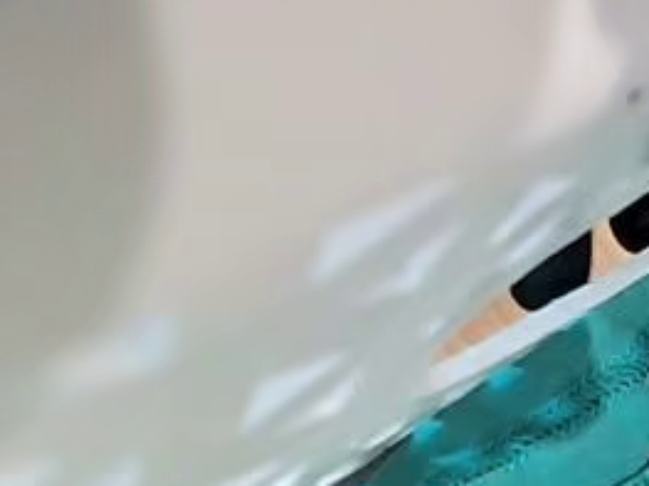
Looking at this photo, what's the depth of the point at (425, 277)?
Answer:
3.1 in
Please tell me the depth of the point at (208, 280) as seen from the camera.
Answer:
2.6 in
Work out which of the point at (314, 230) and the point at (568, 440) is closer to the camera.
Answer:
the point at (314, 230)
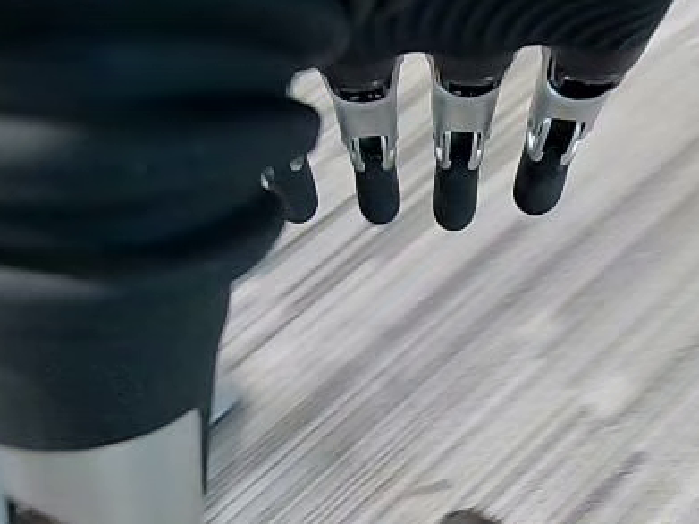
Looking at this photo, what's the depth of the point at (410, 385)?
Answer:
24.8 in
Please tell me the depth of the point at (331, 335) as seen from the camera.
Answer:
27.2 in
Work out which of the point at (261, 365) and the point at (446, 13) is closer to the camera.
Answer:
the point at (446, 13)
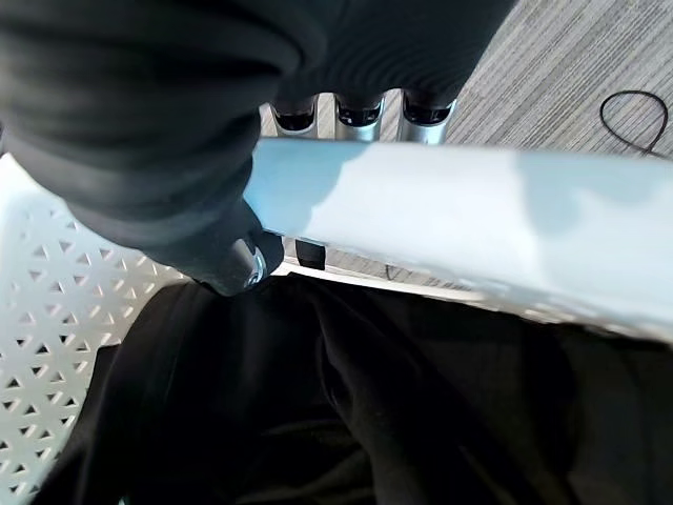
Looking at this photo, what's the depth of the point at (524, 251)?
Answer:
2.8 in
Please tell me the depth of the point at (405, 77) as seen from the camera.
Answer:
3.0 in
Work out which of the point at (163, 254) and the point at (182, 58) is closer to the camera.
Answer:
the point at (182, 58)
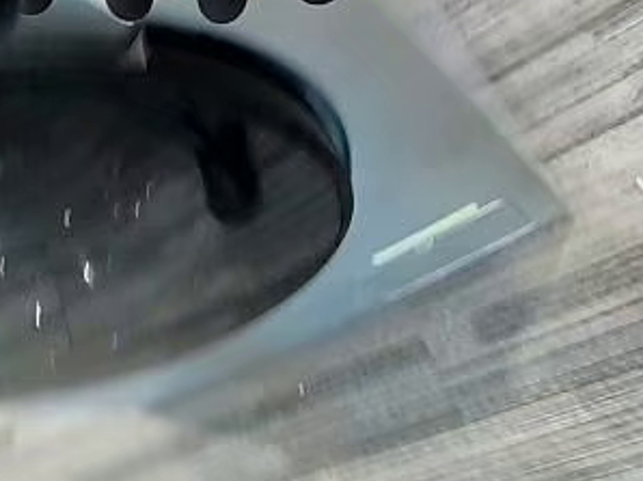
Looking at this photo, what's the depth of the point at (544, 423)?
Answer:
25.9 in
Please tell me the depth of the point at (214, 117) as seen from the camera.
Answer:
11.6 in
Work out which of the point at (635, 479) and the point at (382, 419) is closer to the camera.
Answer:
the point at (635, 479)
